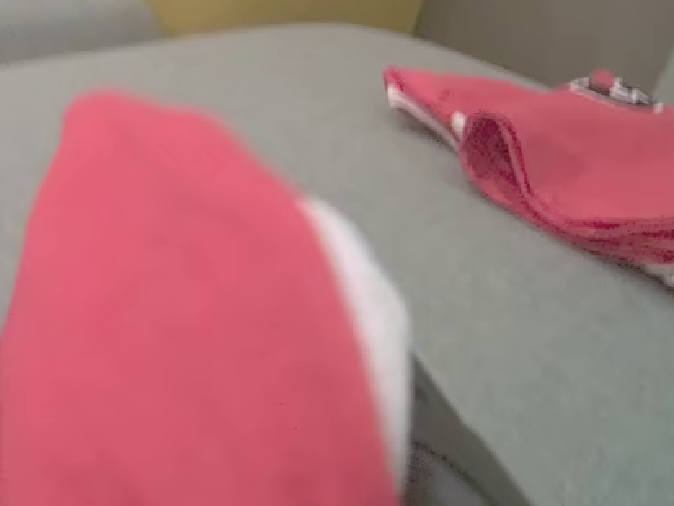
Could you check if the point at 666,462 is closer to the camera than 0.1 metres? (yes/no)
no
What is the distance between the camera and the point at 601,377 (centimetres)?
28.6 centimetres
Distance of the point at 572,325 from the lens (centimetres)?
30.5 centimetres
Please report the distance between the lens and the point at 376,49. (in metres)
0.569 metres
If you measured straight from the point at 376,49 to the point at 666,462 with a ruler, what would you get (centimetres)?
37.4 centimetres
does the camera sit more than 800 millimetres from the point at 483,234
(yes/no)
no
